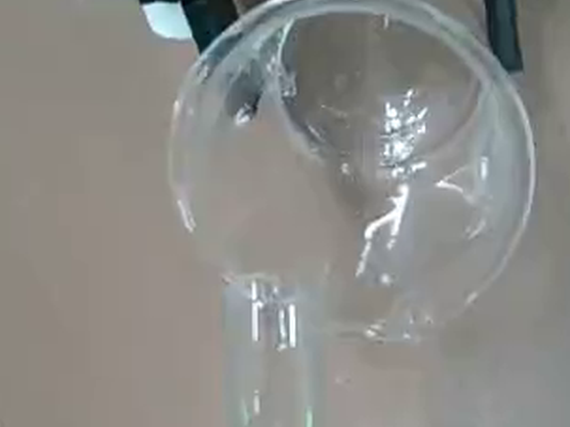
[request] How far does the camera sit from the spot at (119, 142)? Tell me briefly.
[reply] Looks like 27.0 cm.
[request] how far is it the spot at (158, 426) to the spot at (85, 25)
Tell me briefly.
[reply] roughly 17.1 cm
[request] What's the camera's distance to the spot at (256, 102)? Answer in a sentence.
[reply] That's 19.7 cm.
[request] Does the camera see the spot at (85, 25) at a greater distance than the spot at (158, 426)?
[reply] no
